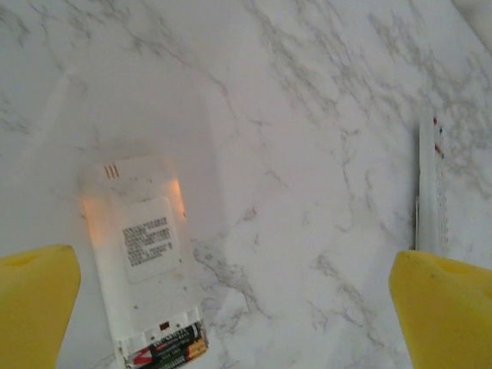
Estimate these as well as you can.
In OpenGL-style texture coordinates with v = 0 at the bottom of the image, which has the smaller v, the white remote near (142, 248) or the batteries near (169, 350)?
the batteries
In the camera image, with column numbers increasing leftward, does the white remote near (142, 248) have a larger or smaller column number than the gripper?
larger
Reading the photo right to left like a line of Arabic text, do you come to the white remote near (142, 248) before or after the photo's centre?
after
